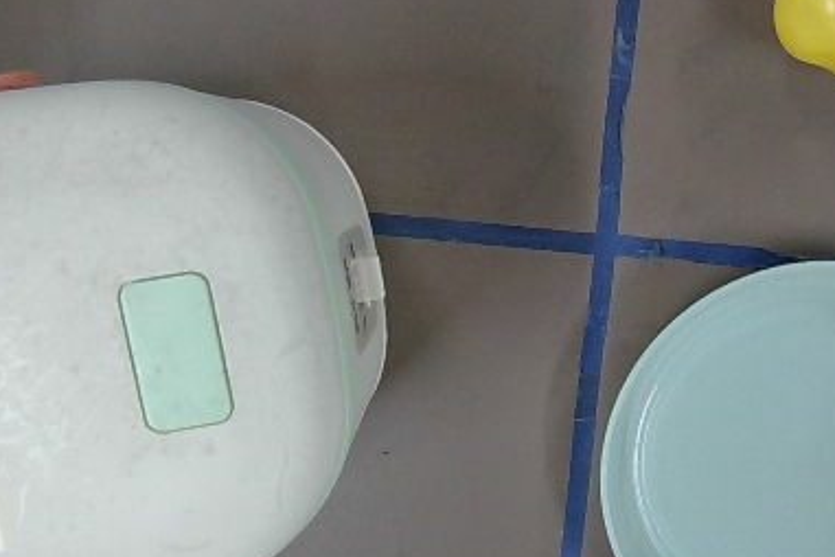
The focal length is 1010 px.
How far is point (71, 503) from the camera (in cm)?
29.4
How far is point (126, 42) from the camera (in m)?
0.46
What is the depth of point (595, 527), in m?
0.49
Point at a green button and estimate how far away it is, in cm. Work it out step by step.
Pixel: (169, 312)
Edges: (161, 278), (192, 426)
Size in pixels = √((192 - 161)² + (426 - 278)²) = 151 px
True size ≈ 4.4 cm
Distance = focal length × true size / size in pixels = 1010 × 4.4 / 151 = 29.4 cm
